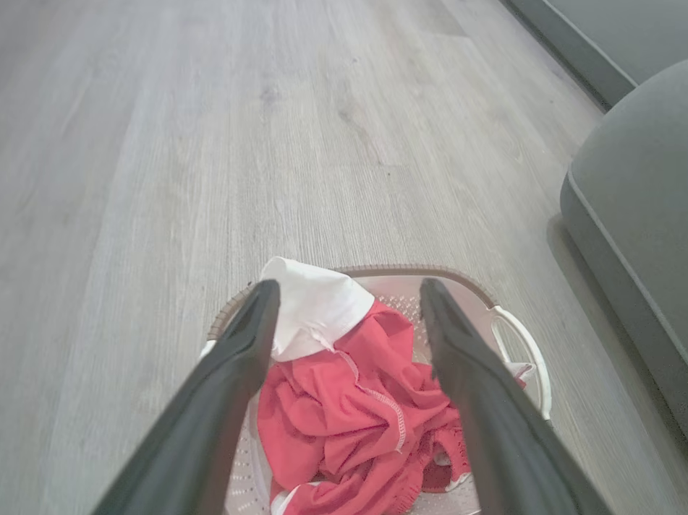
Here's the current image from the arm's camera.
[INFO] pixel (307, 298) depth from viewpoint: 36.5 cm
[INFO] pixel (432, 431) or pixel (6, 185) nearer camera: pixel (432, 431)
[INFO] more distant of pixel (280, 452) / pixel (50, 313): pixel (50, 313)
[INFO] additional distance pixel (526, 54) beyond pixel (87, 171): 51.5 cm
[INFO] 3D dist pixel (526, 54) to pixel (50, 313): 141.6 cm
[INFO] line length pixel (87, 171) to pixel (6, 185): 12.0 cm
